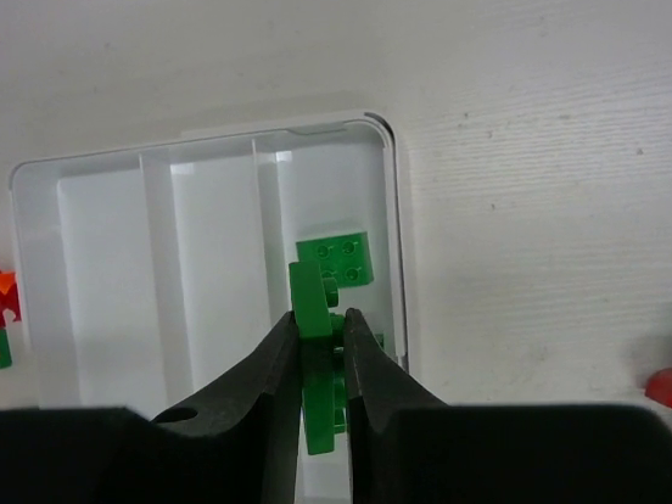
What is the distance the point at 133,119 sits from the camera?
353 mm

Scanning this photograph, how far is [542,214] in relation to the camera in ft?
0.950

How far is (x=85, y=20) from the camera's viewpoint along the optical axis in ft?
1.173

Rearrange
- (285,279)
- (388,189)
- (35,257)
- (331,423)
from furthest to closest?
(35,257) → (285,279) → (388,189) → (331,423)

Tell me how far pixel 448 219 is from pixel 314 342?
0.626 ft

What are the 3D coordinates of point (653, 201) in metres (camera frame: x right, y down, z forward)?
(0.184, -0.029, 0.274)

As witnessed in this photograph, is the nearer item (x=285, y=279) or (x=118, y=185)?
(x=285, y=279)

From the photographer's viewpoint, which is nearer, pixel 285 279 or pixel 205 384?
pixel 285 279

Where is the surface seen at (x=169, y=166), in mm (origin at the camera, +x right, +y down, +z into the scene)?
(-116, -60, 336)

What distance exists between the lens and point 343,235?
292mm

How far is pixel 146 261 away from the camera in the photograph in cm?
35.2

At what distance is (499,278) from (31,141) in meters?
0.364

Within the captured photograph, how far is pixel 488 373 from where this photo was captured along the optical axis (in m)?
0.303

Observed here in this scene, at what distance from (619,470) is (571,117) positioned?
0.967 ft

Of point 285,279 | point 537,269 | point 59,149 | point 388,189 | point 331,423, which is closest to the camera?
point 331,423

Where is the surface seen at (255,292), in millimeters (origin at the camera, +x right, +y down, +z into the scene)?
(-56, 28, 332)

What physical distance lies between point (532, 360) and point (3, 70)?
44.6cm

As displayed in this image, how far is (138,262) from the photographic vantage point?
354mm

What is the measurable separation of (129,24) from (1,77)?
0.395 feet

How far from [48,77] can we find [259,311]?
24.5 cm

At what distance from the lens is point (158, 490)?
0.135ft

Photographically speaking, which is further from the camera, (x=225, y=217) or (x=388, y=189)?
(x=225, y=217)

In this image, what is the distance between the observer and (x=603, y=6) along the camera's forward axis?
0.275 metres
